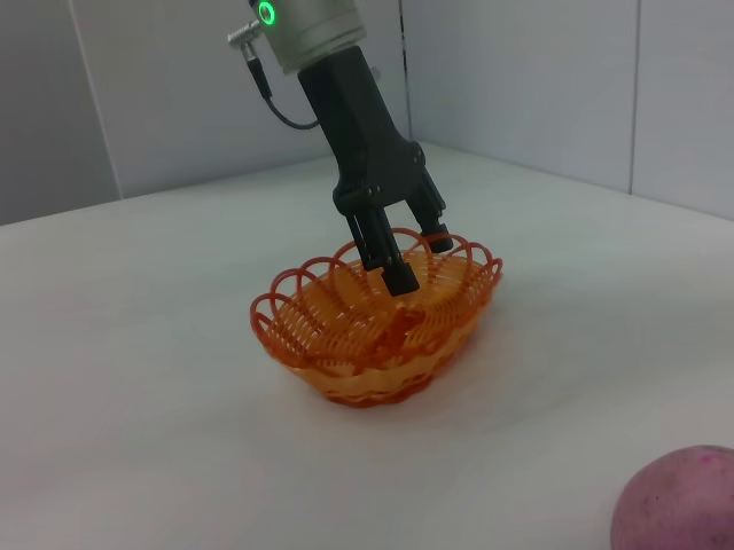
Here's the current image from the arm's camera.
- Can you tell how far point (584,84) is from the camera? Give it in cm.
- Somewhere near 67.6 cm.
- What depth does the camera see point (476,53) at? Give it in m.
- Roughly 0.815 m.
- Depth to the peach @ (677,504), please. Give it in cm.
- Roughly 22.6 cm.
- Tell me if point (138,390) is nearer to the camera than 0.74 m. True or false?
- true
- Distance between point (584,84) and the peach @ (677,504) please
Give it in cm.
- ~53.0 cm
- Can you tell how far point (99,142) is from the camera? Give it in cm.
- It's roughly 82.8 cm from the lens.
